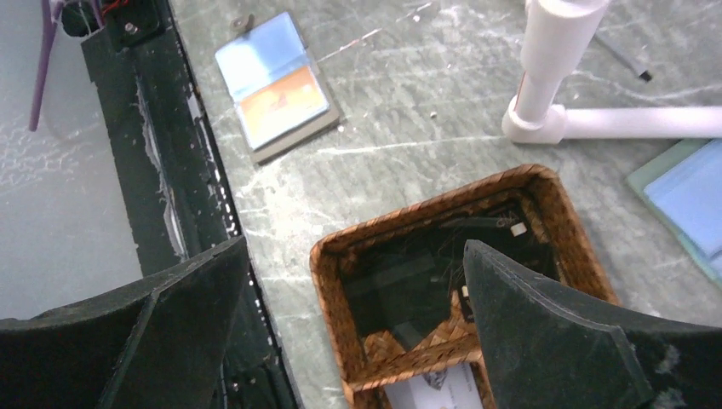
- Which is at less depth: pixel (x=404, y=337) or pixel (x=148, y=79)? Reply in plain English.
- Of pixel (x=404, y=337) and pixel (x=148, y=79), the one in front from the camera's view is pixel (x=404, y=337).
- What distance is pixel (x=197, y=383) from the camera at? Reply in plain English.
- The depth at pixel (x=197, y=383) is 107 millimeters.
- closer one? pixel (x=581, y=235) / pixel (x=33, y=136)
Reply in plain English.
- In this photo, of pixel (x=581, y=235) and pixel (x=33, y=136), the one closer to the camera is pixel (x=581, y=235).
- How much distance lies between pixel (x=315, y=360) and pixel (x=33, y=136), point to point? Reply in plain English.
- distance from pixel (x=315, y=360) to pixel (x=33, y=136) is roughly 457 millimeters
